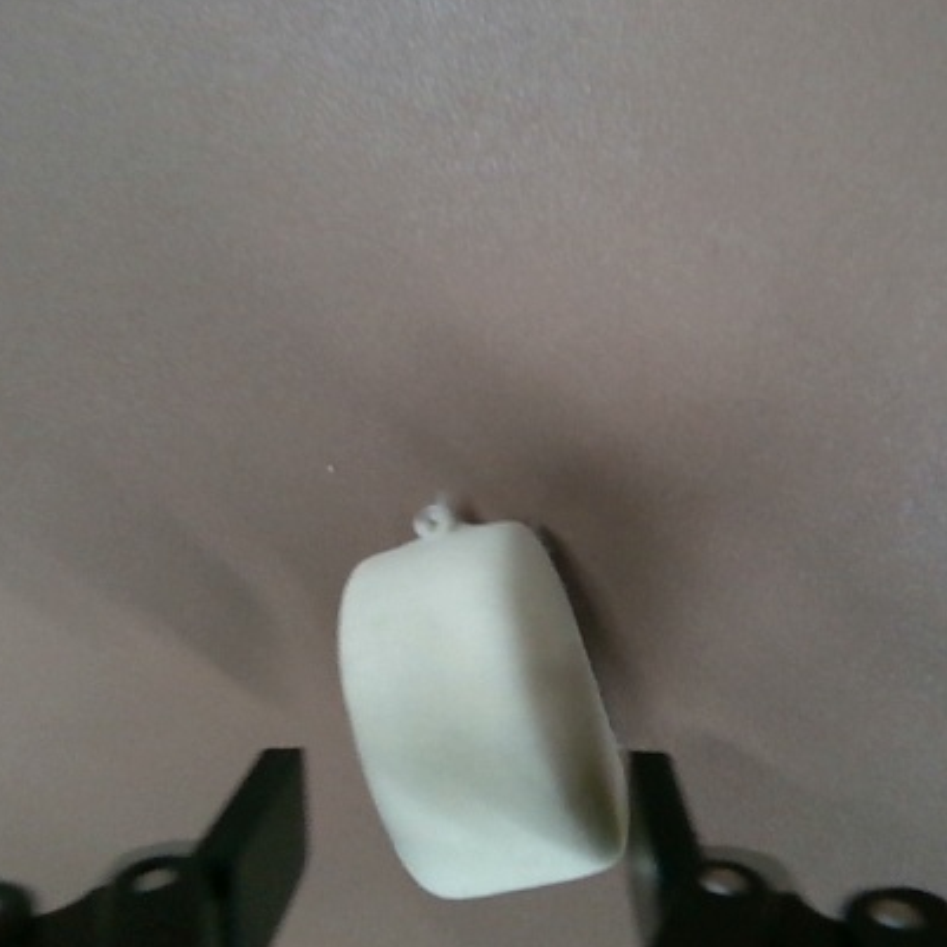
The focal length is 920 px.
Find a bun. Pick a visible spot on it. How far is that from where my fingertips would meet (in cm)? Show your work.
Where the fingertips would meet: at (462, 831), depth: about 16.4 cm
Bun: at (478, 712), depth: about 14.2 cm
Ahead = object depth - fingertip depth = 14.2 - 16.4 = -2.2 cm
Right of the fingertips: about 0.4 cm
Down from the fingertips: about -2.7 cm
Total distance = sqrt(ahead^2 + right^2 + down^2) = sqrt((-2.2)^2 + 0.4^2 + (-2.7)^2) = 3.5 cm
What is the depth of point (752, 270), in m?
0.153
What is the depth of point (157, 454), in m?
0.180
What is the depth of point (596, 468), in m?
0.166
